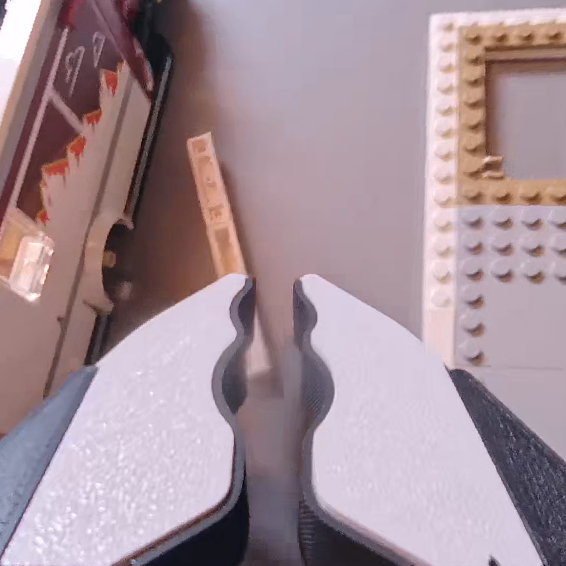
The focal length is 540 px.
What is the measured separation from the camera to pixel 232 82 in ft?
0.65

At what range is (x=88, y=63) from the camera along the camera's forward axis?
0.15 m

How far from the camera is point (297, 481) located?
0.479ft

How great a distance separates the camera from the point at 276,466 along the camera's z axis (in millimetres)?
148

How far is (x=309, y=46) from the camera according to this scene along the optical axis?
0.20 metres

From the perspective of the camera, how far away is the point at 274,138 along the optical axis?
0.19 m

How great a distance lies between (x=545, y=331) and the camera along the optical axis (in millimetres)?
149
